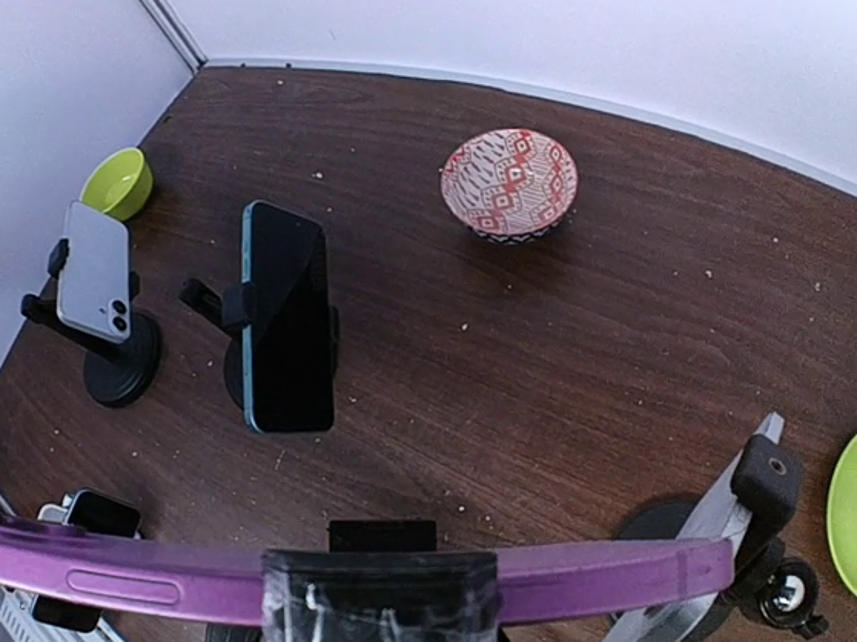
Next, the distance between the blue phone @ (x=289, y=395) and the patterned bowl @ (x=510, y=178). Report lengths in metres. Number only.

0.300

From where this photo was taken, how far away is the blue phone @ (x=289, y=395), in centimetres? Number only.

31.4

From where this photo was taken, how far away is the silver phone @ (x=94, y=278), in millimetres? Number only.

409

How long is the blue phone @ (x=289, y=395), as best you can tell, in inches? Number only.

5.7

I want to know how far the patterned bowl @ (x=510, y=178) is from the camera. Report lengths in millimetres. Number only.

464

